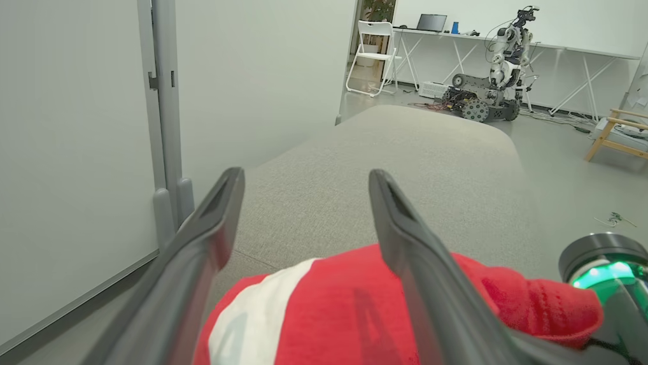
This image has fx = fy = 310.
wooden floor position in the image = Can't see any wooden floor
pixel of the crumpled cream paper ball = Crumpled cream paper ball not visible
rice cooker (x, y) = Not in frame
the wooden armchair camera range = 7 feet
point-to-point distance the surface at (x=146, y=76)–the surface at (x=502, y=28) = 10 feet
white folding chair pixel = (x=376, y=55)
